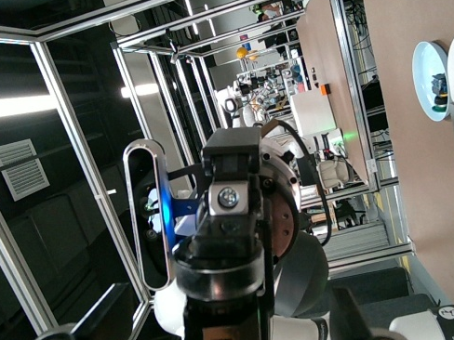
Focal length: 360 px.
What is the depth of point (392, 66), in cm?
111.2
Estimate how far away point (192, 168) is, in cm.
34.7
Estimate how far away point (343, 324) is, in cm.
12.2
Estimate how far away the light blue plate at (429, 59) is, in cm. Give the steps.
Real size ≈ 18.8 cm
Edges: (428, 41), (433, 120)
Size in the image = √((433 - 428)² + (120 - 41)²) = 79 px
Depth = focal length · real size / size in the image = 360 · 18.8 / 79 = 85.7 cm
